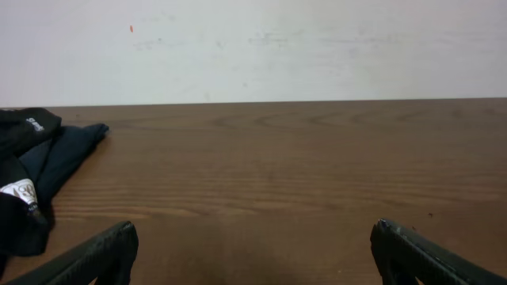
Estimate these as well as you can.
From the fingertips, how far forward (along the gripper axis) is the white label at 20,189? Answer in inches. 6.8
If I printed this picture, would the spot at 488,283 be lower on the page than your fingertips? yes
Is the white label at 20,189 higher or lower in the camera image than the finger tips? higher
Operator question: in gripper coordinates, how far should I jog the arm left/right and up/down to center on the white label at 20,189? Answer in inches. left by 10.8 / down by 4.3
